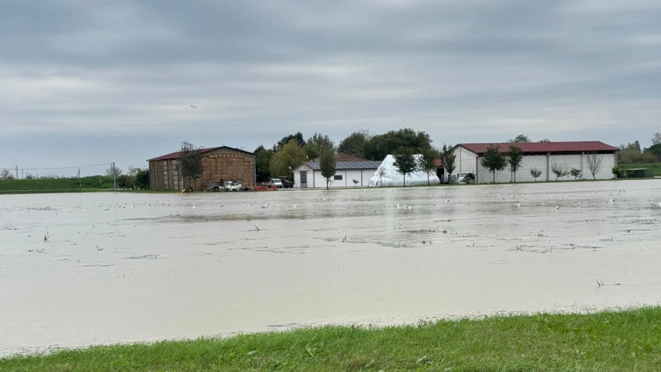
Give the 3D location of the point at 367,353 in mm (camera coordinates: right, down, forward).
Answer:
(342, 1568, 7146)

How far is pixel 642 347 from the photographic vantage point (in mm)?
7009

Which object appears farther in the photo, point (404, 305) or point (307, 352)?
point (404, 305)

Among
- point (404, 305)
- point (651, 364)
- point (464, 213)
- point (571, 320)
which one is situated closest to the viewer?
point (651, 364)

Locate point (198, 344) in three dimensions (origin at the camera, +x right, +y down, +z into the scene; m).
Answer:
(-1.39, 1.68, 8.06)

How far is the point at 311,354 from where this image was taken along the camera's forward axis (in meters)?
7.26

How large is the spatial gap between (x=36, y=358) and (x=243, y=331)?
108 inches

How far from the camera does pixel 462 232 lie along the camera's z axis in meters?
23.6

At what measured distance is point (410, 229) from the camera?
2548cm

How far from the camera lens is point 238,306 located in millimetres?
11905

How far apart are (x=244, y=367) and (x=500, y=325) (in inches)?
121

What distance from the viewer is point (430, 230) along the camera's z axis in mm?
25046

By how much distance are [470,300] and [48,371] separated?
6601mm

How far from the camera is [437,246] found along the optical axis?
1955 centimetres

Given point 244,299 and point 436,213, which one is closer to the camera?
point 244,299

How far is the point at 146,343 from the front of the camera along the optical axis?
29.0 feet

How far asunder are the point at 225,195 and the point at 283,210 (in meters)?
32.2

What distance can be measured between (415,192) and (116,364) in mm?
62931

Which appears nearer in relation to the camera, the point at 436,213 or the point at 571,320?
the point at 571,320

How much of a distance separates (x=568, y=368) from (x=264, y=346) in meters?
3.05

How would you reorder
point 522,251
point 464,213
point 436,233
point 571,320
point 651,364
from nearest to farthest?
point 651,364 → point 571,320 → point 522,251 → point 436,233 → point 464,213

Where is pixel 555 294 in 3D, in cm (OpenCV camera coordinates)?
(352, 169, 1192)

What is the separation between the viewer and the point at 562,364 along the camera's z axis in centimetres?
635
